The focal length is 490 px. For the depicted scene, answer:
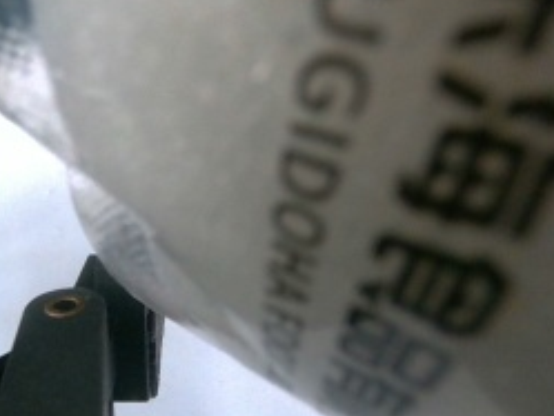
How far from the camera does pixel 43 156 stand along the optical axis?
0.832 ft

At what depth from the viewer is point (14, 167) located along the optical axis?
250 mm

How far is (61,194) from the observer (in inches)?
9.32

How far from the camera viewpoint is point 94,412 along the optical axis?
0.194 feet

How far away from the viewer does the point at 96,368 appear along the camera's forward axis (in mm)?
67

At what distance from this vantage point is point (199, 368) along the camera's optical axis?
181 mm

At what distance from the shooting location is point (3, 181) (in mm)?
244

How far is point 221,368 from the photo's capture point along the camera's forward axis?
0.595 feet

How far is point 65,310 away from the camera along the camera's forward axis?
0.080 m

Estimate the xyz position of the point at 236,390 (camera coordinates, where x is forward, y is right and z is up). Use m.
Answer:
(0.176, -0.015, -0.066)

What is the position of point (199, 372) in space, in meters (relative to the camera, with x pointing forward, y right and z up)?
(0.180, -0.030, -0.062)
